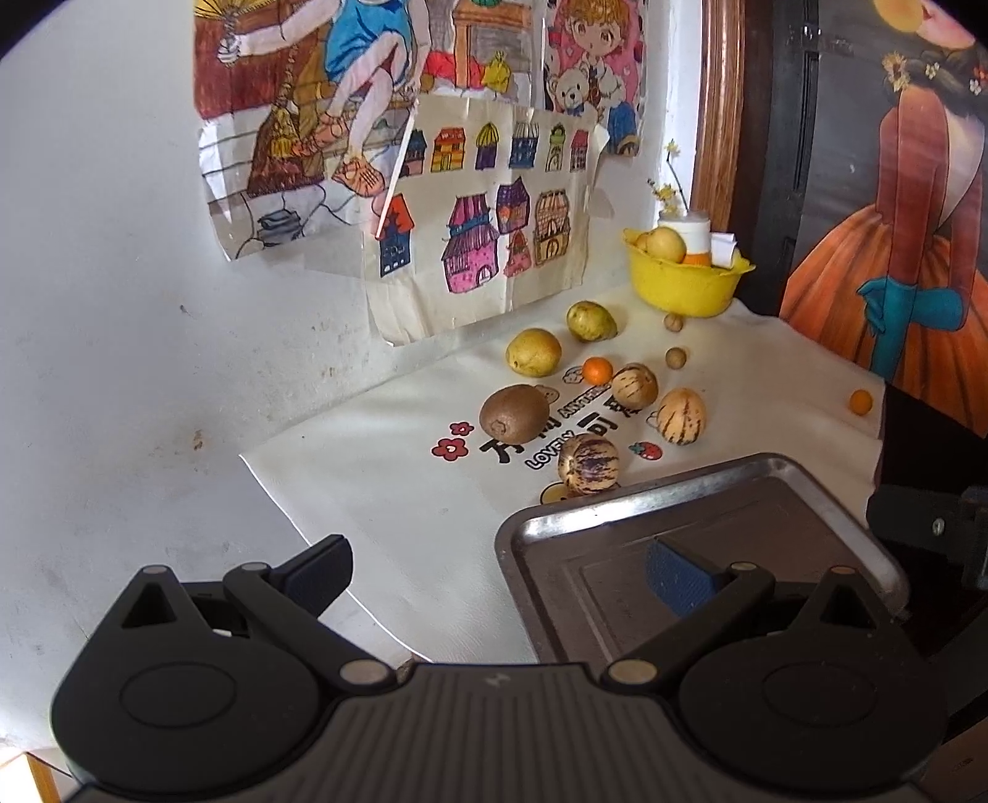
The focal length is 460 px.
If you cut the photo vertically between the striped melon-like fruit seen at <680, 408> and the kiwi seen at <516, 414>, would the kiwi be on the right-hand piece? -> No.
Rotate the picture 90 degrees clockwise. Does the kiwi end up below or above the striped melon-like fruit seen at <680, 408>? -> Above.
